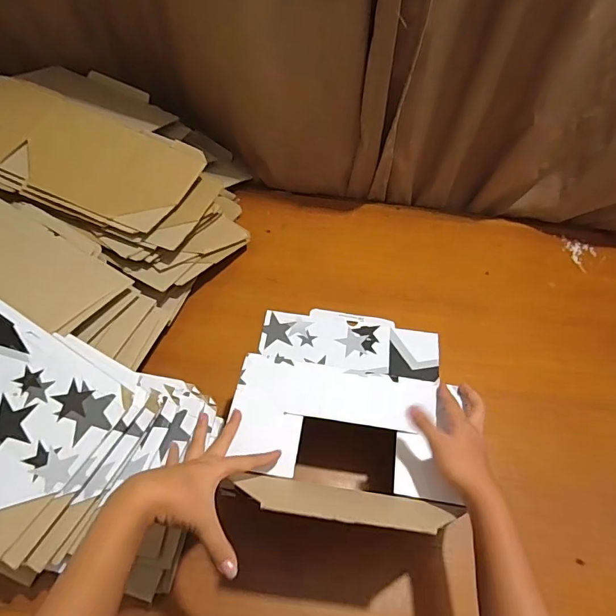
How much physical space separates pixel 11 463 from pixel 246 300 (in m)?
0.384

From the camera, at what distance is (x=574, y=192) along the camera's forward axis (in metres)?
0.789

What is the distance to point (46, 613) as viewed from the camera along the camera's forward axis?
1.021ft

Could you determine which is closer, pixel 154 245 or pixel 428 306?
pixel 154 245

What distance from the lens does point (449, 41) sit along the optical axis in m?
0.645

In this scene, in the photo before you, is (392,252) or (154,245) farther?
(392,252)

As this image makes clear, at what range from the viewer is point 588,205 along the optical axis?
2.624 feet

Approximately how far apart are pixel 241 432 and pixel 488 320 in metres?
0.473

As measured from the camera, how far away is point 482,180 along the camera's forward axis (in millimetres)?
832

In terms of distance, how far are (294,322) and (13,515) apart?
0.421 m

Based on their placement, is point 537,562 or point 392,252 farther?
point 392,252

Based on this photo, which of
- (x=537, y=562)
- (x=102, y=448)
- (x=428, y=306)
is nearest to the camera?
(x=102, y=448)

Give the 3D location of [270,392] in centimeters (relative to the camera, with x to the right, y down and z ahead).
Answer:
(-4.5, 10.1, 53.5)

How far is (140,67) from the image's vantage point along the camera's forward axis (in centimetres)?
86.8

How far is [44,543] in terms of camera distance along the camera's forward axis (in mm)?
445

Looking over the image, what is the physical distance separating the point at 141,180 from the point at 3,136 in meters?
0.221

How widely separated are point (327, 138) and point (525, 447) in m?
0.568

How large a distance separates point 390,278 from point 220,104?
42.9 cm

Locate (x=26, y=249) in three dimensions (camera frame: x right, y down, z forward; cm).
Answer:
(-39.4, -8.2, 63.0)

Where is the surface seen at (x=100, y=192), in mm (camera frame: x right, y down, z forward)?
(-316, -177, 687)

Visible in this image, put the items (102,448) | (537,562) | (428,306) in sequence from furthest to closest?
(428,306) > (537,562) > (102,448)

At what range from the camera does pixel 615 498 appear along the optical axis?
0.571 metres

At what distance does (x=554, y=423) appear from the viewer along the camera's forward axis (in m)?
0.634
